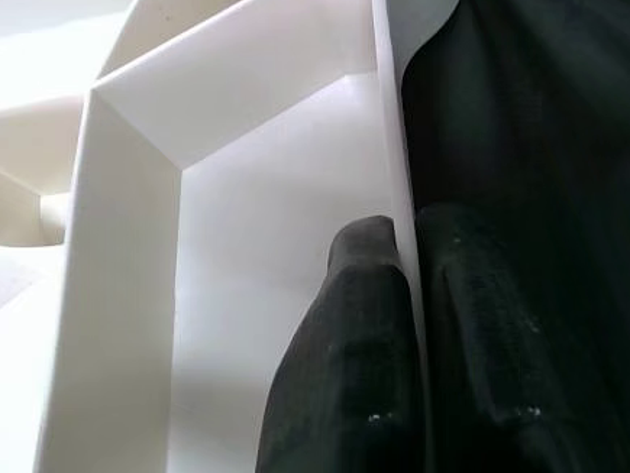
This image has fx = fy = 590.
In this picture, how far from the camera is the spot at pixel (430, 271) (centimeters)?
approx. 7 cm
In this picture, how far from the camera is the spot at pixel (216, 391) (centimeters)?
approx. 13 cm
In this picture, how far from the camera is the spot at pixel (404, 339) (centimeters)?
approx. 7 cm
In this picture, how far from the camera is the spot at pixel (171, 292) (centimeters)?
approx. 13 cm
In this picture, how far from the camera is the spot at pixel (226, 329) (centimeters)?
approx. 13 cm
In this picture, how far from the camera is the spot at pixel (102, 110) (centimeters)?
approx. 14 cm
